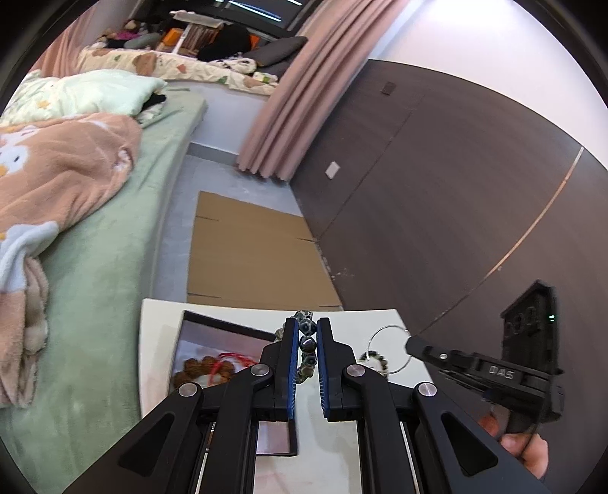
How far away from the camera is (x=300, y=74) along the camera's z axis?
1.040 m

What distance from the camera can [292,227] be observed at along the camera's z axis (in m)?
1.353

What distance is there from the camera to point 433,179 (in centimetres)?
76.1

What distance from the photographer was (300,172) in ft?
5.361

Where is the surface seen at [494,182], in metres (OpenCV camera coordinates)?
(0.624, -0.270, 0.546)

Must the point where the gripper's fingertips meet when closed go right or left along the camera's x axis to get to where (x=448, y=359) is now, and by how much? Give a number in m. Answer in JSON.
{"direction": "right", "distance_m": 0.124}

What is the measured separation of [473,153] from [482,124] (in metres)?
0.143

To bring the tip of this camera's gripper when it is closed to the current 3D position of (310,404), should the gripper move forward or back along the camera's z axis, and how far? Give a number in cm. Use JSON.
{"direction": "forward", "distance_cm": 10.4}

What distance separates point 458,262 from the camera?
65.2 centimetres

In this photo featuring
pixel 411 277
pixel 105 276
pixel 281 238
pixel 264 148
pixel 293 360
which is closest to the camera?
pixel 293 360

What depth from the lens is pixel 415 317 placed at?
76.3 cm

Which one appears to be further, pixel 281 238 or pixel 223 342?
pixel 281 238

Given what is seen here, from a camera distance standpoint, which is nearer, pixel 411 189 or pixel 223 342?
pixel 223 342

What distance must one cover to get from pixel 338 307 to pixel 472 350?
2.084 ft

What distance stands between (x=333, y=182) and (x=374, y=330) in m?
1.077

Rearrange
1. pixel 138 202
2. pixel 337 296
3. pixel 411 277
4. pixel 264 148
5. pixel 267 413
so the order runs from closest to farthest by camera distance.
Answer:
pixel 267 413
pixel 138 202
pixel 411 277
pixel 337 296
pixel 264 148

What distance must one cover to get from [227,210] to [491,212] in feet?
3.857

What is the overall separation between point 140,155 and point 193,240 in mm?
555

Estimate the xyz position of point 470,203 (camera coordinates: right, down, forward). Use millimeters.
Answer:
(557, -205, 630)

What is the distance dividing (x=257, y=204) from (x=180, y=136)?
2.608 ft

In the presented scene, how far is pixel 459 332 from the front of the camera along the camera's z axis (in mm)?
609

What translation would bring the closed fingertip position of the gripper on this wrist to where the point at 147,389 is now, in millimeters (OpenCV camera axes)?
(-145, 80, 25)

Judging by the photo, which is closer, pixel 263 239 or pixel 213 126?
pixel 263 239

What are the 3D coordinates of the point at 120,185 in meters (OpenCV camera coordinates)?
(-0.311, -0.132, 0.284)

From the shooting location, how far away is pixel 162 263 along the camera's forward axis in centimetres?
74.7

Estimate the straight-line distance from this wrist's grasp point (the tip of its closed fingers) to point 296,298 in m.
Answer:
0.859

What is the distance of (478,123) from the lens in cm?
57.9
